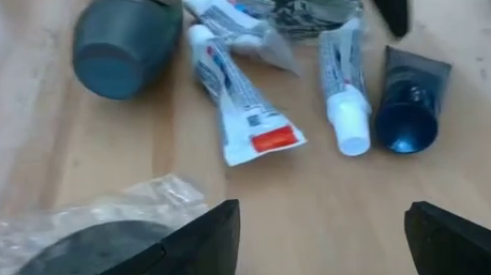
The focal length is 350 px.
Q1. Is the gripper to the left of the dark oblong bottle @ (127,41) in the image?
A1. Nope

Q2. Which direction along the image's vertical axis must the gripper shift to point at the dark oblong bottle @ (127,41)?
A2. Up

